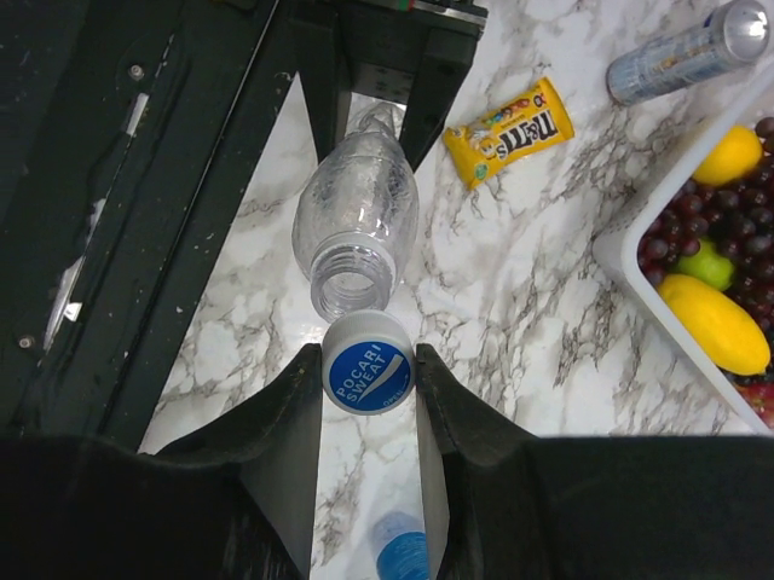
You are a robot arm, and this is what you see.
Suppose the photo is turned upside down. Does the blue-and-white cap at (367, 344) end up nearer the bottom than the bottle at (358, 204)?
no
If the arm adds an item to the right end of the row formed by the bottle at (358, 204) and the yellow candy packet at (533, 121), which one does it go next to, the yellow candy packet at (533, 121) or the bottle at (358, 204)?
the yellow candy packet
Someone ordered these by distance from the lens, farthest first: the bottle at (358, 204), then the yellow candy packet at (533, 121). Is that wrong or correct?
wrong
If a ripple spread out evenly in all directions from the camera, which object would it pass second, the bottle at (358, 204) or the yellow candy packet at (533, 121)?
the yellow candy packet
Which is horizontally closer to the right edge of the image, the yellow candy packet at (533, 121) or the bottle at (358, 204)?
the yellow candy packet
